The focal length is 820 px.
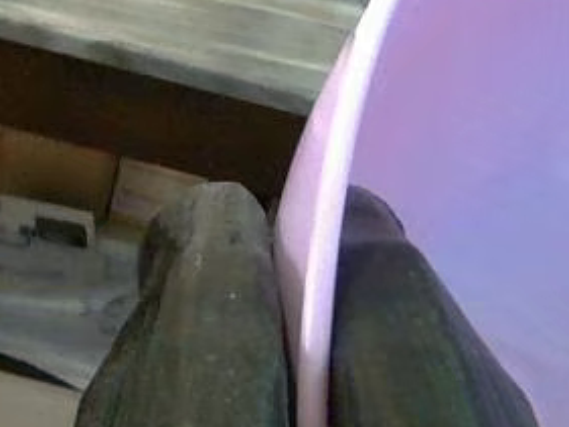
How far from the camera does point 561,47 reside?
0.405 ft

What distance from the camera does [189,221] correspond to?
82 mm

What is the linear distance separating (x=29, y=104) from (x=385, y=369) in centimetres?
57.0

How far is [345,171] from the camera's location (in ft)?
0.237

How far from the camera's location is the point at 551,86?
126 millimetres

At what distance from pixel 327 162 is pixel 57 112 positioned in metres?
0.555

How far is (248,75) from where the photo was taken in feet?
1.841

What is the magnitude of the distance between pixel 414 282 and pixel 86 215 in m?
1.052

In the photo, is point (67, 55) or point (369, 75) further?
point (67, 55)

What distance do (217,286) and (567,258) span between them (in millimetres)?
84

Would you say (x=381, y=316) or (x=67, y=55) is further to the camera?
(x=67, y=55)

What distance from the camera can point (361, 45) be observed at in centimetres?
7.6

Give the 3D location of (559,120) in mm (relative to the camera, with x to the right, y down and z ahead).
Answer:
(41, -14, 130)

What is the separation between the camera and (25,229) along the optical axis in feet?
3.595

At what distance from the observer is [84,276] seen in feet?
3.479

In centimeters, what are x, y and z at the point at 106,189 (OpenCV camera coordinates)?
(-25.3, -3.5, 114.3)

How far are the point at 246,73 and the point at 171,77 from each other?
52 millimetres

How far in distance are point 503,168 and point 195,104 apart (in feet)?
1.498

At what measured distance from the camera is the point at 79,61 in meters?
0.554

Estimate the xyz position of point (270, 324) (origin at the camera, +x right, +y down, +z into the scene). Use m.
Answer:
(-0.001, 0.009, 0.068)
